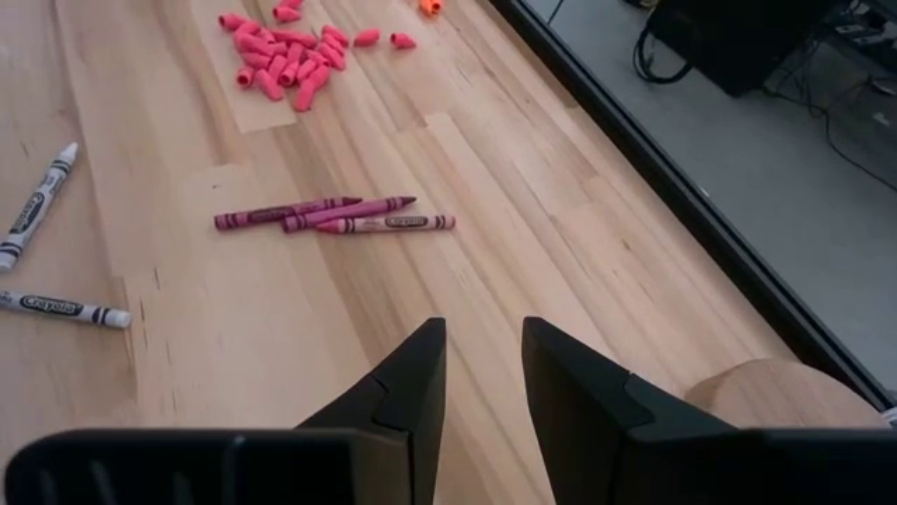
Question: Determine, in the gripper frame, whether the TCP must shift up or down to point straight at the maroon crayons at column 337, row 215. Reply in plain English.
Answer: In the tool frame, the vertical direction toward the maroon crayons at column 337, row 215 is down.

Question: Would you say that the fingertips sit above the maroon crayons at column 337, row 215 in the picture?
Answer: No.

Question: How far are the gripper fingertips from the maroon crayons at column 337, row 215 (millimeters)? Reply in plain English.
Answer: Measured from the fingertips, the maroon crayons at column 337, row 215 are 206 millimeters away.

